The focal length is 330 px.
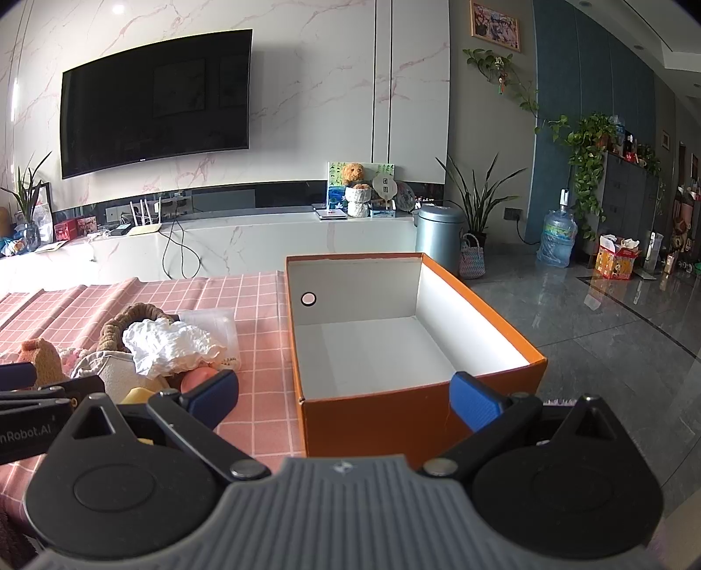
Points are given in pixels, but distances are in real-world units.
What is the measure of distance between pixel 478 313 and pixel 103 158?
2009mm

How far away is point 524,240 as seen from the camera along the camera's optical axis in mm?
2291

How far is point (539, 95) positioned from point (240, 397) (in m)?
2.63

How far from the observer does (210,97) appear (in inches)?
54.80

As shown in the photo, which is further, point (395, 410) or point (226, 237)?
point (226, 237)

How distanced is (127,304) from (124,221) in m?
1.48

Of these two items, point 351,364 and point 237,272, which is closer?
point 351,364

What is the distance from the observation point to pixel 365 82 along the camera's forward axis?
1617mm

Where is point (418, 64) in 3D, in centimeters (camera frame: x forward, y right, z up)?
(160.8, 43.4, 140.6)

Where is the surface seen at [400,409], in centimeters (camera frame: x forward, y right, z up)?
(22.5, 3.8, -8.2)

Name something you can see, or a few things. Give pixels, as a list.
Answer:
- clear plastic bag [214,319]

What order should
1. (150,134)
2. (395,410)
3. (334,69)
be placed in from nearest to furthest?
(395,410) → (150,134) → (334,69)

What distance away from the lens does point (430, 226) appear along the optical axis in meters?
1.60

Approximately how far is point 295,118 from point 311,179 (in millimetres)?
377

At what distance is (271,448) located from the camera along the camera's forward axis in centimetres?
30.2

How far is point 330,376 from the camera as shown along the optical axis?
0.41m

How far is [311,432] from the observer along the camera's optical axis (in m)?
0.22

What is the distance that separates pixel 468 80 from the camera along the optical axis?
171.0cm
